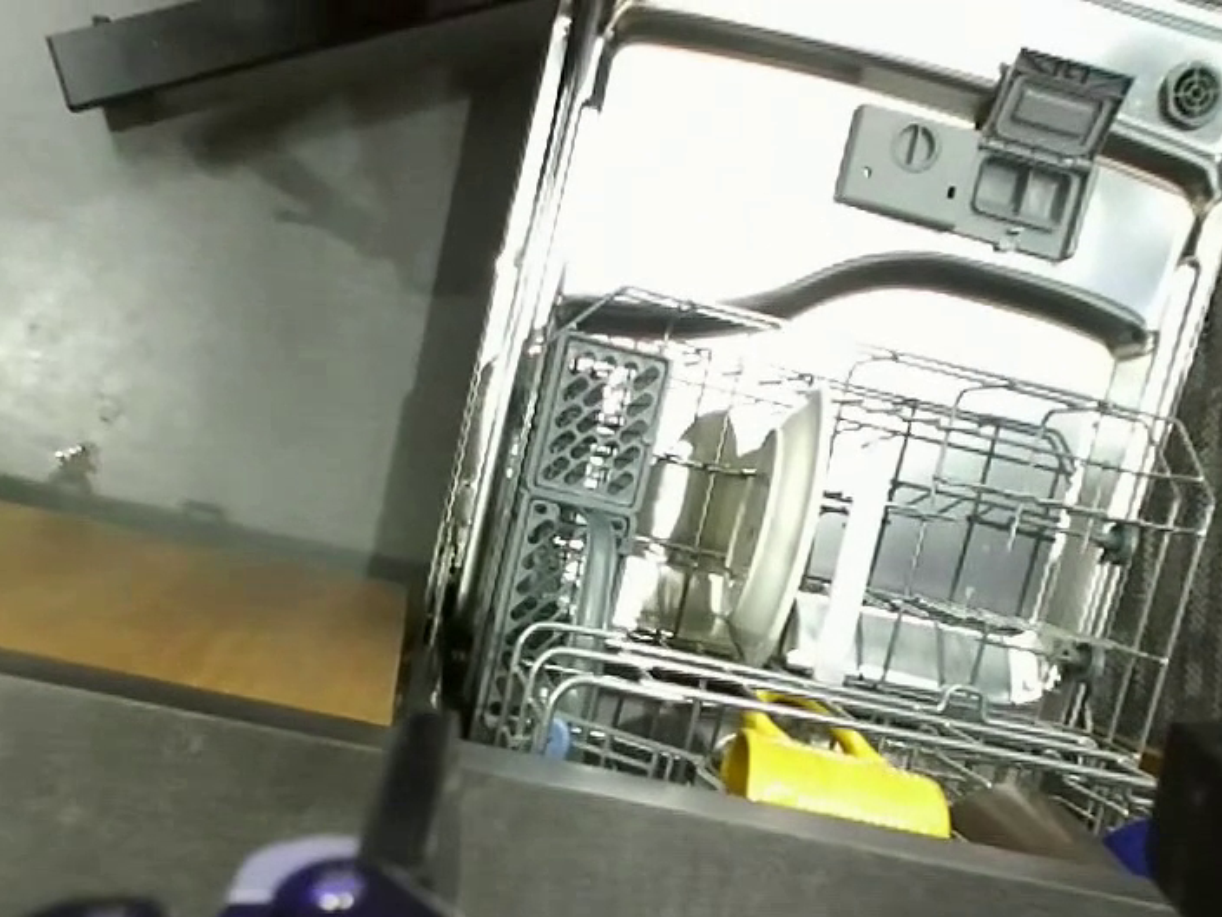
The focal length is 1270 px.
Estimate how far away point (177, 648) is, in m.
0.607
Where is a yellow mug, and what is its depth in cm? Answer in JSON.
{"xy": [842, 784], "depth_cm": 58.8}
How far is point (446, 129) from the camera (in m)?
1.192
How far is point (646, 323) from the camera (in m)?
0.991
